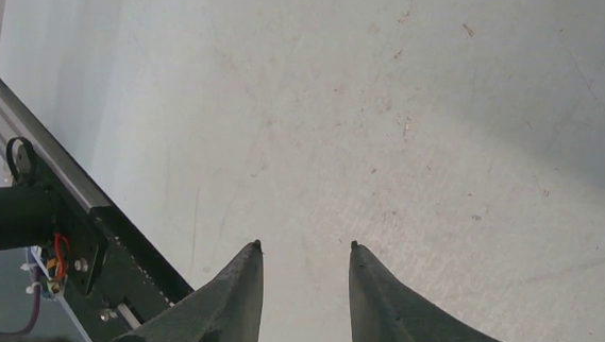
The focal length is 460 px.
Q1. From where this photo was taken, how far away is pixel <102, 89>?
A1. I'd say 43.3cm.

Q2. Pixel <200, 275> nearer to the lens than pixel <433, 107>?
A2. No.

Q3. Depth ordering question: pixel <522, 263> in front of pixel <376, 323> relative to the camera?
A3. No.

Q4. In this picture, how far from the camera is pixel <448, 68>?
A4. The depth is 22.8cm.

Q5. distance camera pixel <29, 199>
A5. 45.2cm or so.

